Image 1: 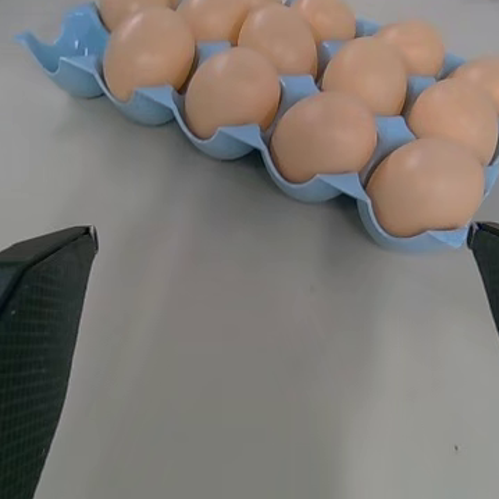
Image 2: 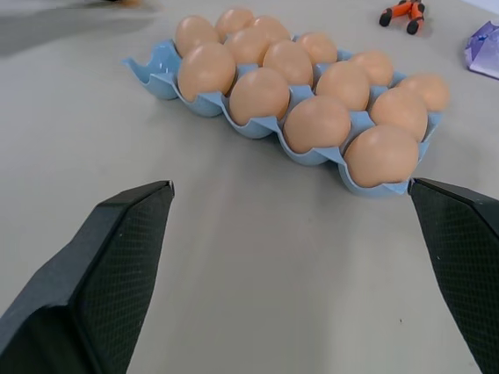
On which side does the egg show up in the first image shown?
right

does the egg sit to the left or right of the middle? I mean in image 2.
right

